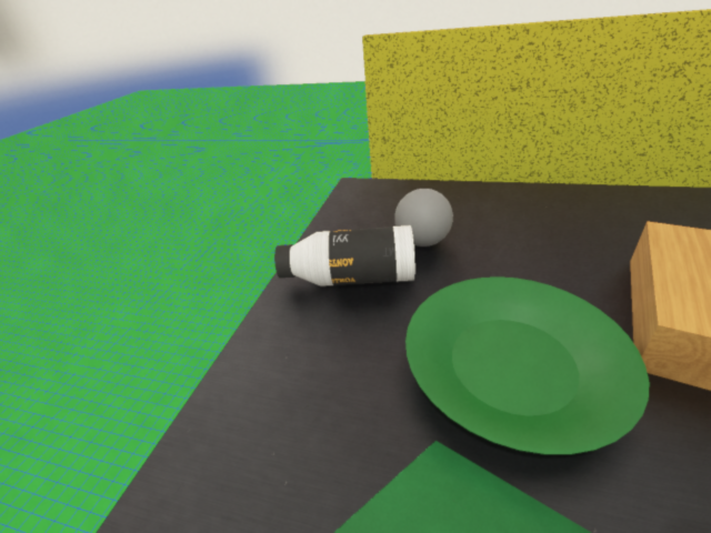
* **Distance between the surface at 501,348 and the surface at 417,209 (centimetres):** 15 cm
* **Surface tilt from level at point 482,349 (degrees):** 0 degrees
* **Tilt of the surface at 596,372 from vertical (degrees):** 61 degrees
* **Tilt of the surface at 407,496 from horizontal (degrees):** 37 degrees
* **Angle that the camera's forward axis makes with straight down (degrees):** 54 degrees
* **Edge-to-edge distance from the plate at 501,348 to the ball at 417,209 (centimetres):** 7 cm
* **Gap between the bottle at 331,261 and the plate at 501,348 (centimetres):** 3 cm
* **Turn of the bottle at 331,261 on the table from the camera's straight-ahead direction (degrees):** 85 degrees
